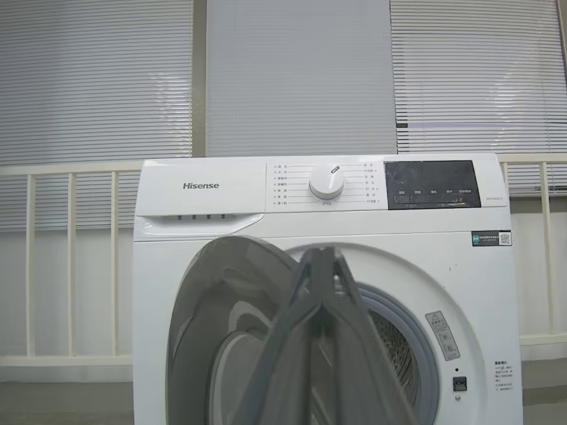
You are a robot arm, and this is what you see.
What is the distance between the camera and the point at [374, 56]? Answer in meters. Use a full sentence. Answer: The distance between the lens and the point at [374, 56] is 1.3 m.
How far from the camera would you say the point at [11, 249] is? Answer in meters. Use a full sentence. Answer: The point at [11, 249] has a depth from the camera of 1.4 m.
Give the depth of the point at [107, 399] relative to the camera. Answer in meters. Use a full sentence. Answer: The point at [107, 399] is at a depth of 1.3 m.
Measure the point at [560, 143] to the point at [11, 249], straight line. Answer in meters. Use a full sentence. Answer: The Euclidean distance from the point at [560, 143] to the point at [11, 249] measures 2.3 m.
